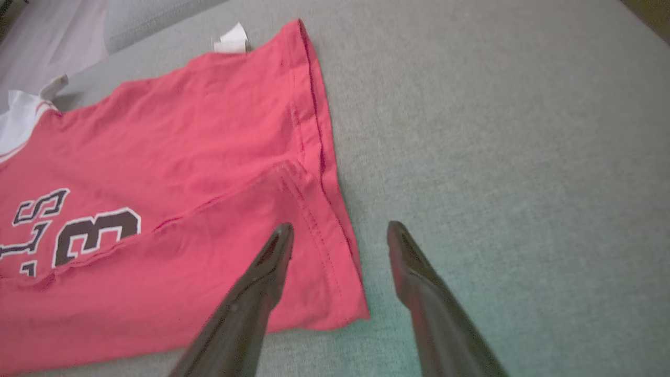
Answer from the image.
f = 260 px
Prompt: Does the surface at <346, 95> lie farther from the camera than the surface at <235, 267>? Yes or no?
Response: yes

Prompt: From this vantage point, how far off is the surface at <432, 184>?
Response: around 15.4 centimetres

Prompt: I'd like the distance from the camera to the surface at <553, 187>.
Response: around 14.2 centimetres

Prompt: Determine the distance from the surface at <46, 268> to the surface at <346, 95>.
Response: around 25.9 centimetres

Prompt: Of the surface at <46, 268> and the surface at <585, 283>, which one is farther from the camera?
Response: the surface at <46, 268>

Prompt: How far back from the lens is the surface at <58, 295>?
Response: around 17.1 centimetres

